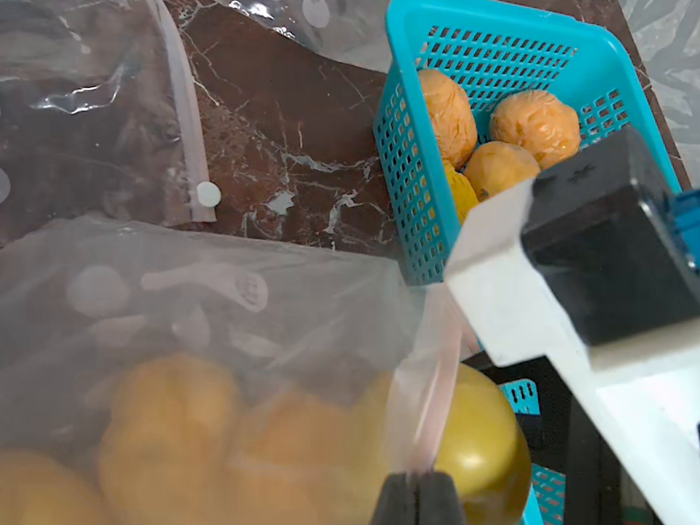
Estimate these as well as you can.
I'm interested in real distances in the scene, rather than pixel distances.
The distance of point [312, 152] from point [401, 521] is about 12.3 inches.
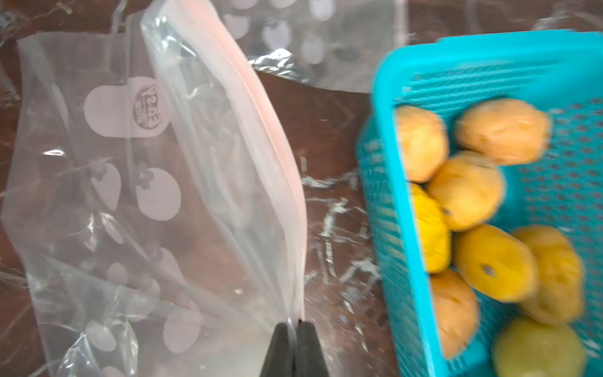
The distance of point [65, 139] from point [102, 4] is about 4.5 inches.
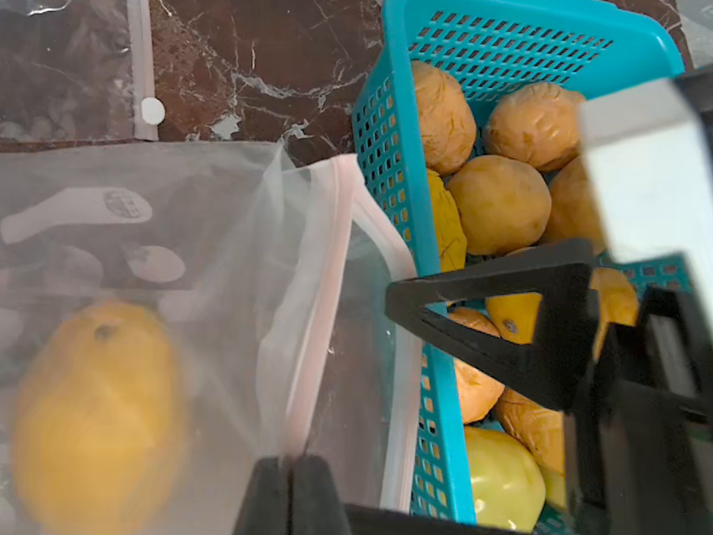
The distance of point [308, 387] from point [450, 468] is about 7.0 inches.
